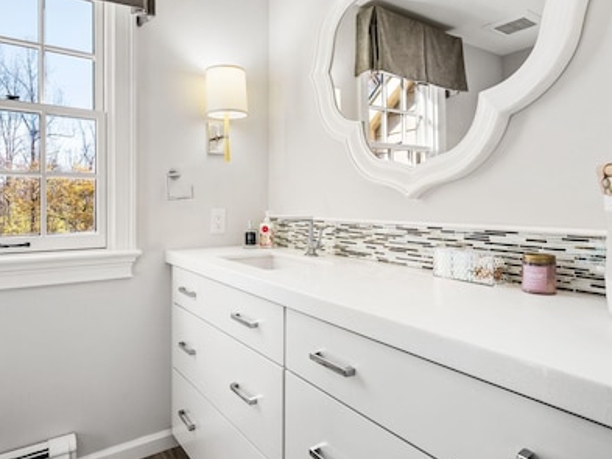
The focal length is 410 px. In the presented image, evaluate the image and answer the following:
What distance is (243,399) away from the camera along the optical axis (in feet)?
4.60

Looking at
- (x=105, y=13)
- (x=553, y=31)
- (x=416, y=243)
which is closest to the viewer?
(x=553, y=31)

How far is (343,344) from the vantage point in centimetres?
100

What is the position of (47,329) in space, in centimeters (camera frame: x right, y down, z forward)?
(-111, 42, 184)

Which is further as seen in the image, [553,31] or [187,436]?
[187,436]

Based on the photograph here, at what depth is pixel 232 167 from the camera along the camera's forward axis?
7.49ft

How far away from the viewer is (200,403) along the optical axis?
179 centimetres

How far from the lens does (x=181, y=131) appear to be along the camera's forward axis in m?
2.12

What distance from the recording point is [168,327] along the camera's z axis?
84.0 inches

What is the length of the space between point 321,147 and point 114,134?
3.23 feet

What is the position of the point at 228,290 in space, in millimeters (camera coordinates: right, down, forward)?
(-277, 213, 1509)

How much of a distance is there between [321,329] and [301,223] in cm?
113

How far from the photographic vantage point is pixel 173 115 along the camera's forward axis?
2.09m

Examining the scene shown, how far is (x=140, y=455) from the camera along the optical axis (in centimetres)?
207

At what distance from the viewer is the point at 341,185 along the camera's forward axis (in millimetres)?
1895

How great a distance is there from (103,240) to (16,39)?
3.08ft

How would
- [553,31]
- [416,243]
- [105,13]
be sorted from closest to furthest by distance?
[553,31] < [416,243] < [105,13]

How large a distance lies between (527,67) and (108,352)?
2.06m

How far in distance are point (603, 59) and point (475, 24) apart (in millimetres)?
414

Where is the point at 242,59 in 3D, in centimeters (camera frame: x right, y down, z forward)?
(-36, -97, 228)

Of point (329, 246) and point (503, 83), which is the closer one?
point (503, 83)

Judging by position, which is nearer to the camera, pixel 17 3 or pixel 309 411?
pixel 309 411

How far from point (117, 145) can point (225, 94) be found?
0.56 metres
